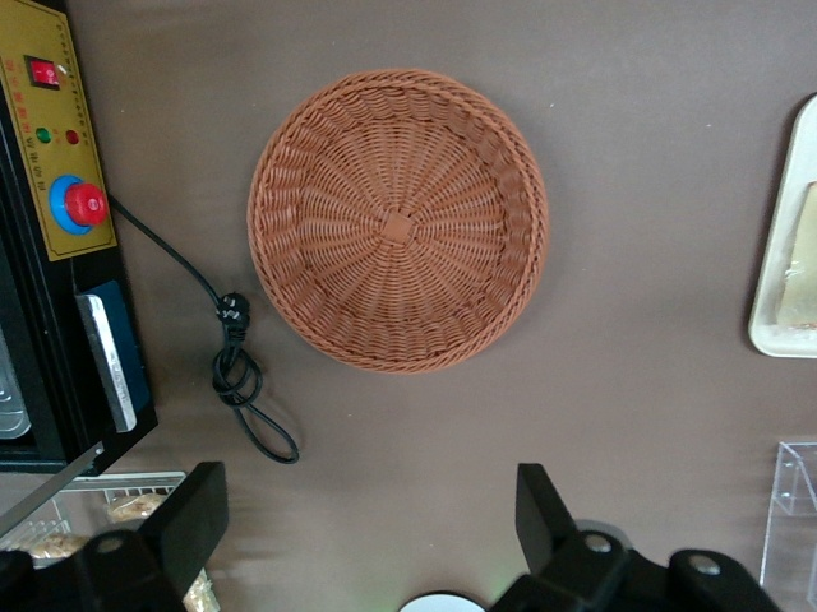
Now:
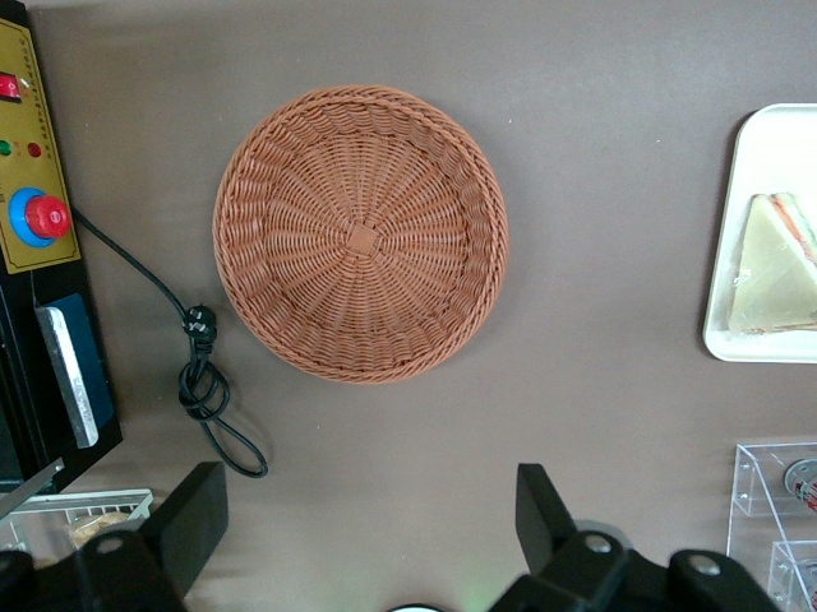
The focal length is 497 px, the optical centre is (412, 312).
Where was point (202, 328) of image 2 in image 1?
[235, 315]
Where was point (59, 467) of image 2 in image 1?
[99, 450]
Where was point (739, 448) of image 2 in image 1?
[782, 445]
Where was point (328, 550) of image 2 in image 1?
[358, 536]
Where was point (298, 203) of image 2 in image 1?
[332, 190]
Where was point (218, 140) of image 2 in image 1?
[252, 126]
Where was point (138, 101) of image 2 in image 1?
[173, 86]
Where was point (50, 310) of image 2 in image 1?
[89, 297]
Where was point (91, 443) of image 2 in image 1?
[129, 427]
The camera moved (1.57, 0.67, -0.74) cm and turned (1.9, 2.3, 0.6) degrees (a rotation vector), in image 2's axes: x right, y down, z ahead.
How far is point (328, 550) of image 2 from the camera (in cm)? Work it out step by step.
Match in image 1: (358, 536)
Lens distortion: small
With the camera's turn undone = (358, 536) rotated by (-1.9, -2.3, -0.6) degrees = (339, 558)
Parallax in x = 339 − 328 = 11 px
Pixels from centre = 339 − 412 = -73 px
Depth = (focal length × move right − pixels from centre × move ahead) / parallax = (497 × 1.57 − (-73) × (-0.74)) / 11 = (780.29 − 54.02) / 11 = 726.27 / 11 = 66.0 cm
